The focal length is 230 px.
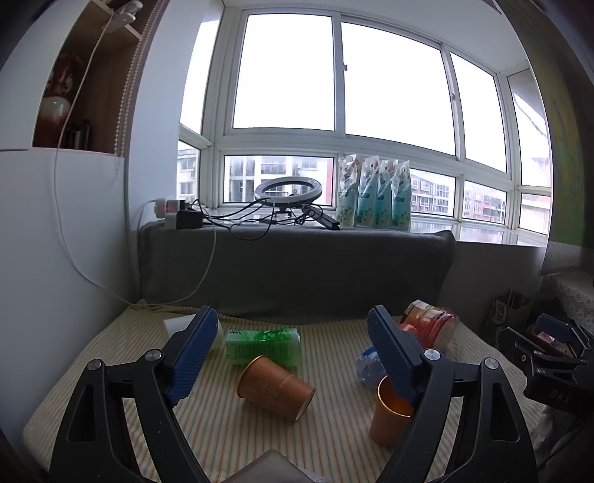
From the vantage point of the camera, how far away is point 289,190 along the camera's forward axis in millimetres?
888

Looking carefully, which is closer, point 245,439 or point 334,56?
point 245,439

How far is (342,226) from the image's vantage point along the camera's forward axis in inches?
26.98

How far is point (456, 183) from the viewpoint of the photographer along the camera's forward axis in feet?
4.099

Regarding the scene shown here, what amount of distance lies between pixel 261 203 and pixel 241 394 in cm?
62.1

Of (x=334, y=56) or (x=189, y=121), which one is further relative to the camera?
(x=334, y=56)

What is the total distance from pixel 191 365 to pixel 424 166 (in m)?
1.533

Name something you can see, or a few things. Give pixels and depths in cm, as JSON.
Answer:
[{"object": "green pack", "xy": [264, 344], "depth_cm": 32.3}]

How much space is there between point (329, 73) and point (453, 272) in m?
1.274

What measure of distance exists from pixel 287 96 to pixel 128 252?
3.795 ft

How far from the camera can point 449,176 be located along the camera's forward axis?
1.240 metres

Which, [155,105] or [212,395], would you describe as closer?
[212,395]

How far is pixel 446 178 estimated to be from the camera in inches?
49.29

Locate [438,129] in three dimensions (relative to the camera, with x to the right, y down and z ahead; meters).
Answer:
(1.002, -0.810, 1.179)

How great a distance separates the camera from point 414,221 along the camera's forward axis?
48.27 inches

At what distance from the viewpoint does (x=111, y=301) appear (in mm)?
423

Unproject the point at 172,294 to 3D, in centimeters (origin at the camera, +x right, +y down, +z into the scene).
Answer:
(-30.1, 11.9, 50.6)

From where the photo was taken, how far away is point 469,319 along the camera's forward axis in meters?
0.571
